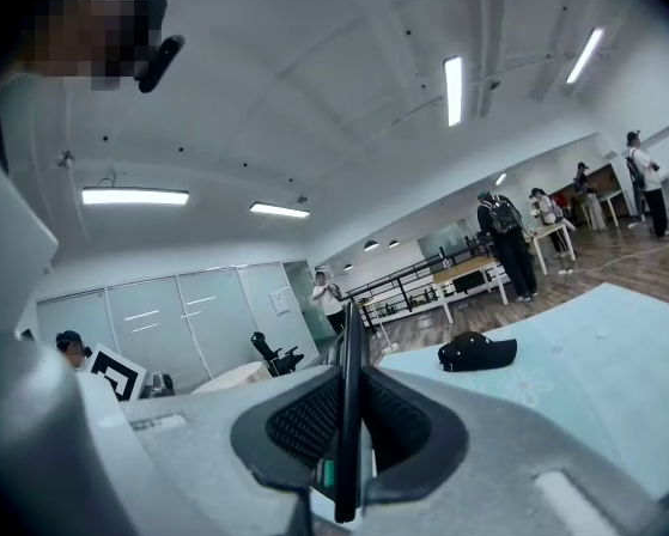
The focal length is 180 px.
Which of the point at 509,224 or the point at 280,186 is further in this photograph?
the point at 280,186

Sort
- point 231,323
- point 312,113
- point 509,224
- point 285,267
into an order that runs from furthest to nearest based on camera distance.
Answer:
point 285,267, point 231,323, point 312,113, point 509,224

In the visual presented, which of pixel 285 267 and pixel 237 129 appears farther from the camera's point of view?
pixel 285 267

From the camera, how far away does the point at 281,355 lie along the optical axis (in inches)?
129.23

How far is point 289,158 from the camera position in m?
2.955

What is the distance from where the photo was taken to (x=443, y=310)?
121.71 inches

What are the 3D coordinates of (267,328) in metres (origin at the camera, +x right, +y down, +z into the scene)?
(-1.295, 1.140, 3.288)

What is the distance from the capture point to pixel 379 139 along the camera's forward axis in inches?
121.49

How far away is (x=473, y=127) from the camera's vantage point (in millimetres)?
2576

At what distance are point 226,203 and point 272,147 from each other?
1.409 m

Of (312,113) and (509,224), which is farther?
(312,113)

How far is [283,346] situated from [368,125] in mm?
4413

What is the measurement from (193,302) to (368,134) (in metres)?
4.130

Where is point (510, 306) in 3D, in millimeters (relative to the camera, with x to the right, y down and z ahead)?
(2435, 530, 1805)

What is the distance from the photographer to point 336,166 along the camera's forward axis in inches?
141.79

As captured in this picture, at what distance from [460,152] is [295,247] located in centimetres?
442.1

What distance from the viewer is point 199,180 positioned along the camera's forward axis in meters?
2.429

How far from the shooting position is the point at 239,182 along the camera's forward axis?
2897 millimetres

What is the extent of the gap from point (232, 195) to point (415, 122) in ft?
12.174

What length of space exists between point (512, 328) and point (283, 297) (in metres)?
3.832

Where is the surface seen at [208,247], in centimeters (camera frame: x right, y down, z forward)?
(-229.7, -39.1, 300.5)

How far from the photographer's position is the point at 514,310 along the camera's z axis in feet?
5.468

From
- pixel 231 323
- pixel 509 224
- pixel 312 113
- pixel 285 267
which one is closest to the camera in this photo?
pixel 509 224
